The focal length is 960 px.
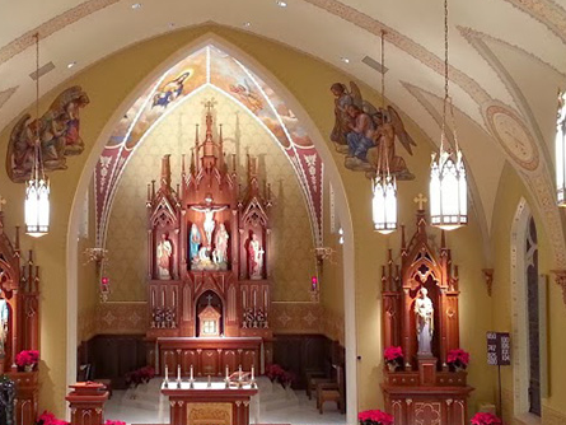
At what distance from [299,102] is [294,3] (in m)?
3.74

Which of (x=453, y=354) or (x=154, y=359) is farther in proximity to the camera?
(x=154, y=359)

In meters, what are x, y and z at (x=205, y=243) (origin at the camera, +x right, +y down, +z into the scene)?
(-2.13, 0.85, 26.26)

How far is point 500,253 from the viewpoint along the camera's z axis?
20.3 metres

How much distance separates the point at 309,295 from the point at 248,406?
299 inches

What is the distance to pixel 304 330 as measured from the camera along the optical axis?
27275mm

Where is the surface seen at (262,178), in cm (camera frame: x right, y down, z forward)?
(-58, -95, 2729)

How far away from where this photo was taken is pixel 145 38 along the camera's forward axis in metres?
20.2

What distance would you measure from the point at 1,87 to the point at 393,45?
24.2ft

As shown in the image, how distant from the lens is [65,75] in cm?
1995

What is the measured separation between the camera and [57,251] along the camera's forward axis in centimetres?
2040

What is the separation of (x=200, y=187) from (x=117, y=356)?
5308 mm

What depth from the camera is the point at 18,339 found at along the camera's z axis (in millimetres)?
20015

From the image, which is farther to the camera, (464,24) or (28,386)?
(28,386)

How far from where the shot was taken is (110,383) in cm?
2552

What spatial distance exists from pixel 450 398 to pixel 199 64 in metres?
10.3

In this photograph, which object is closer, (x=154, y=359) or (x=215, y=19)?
(x=215, y=19)

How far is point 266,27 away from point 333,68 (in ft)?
6.18

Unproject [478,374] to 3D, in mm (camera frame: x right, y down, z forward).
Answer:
(4125, 3432, 20626)

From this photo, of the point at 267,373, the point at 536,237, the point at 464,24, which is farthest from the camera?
the point at 267,373

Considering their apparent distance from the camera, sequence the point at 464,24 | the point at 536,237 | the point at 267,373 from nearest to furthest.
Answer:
the point at 464,24, the point at 536,237, the point at 267,373

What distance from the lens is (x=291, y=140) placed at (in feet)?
85.7

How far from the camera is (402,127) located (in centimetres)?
2091
